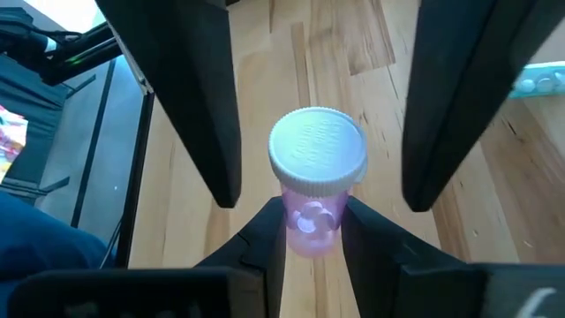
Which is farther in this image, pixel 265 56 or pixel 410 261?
pixel 265 56

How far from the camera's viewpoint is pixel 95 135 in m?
1.89

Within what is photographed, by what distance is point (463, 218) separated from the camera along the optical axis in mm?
203

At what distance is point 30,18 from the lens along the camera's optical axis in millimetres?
476

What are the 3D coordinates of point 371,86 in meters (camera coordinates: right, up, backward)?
(0.078, 0.069, -0.269)

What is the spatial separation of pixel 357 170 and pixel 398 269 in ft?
0.08

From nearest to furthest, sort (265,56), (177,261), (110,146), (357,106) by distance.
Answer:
(357,106) < (177,261) < (265,56) < (110,146)

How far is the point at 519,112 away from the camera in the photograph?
8.31 inches

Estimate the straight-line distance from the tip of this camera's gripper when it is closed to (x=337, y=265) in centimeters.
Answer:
13.8

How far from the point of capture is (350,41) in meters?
0.29

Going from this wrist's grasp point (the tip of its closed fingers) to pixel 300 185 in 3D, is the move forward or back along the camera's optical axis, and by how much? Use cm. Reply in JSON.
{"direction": "back", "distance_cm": 3.7}

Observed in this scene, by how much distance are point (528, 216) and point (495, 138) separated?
59mm

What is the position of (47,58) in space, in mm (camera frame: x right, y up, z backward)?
(-425, 177, -498)

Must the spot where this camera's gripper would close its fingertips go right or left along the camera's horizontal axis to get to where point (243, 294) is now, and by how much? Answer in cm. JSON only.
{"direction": "left", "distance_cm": 1.7}

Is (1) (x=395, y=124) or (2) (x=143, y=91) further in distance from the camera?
(2) (x=143, y=91)

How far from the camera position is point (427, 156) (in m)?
0.06

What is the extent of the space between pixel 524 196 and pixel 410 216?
0.07m

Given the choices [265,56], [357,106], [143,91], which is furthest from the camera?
[143,91]

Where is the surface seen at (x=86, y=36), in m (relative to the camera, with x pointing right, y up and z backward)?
(-0.364, 0.220, -0.508)

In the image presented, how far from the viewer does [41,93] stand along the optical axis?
6.517 feet

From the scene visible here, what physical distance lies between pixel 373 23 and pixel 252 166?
192 mm

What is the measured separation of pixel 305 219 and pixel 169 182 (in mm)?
280

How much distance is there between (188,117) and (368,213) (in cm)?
6.0

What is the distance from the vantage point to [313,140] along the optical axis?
7.6 centimetres

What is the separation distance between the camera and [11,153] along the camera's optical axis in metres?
1.78

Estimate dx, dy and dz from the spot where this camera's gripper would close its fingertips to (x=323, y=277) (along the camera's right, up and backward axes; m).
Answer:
(0.018, -0.076, -0.119)

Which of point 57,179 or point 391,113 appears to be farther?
point 57,179
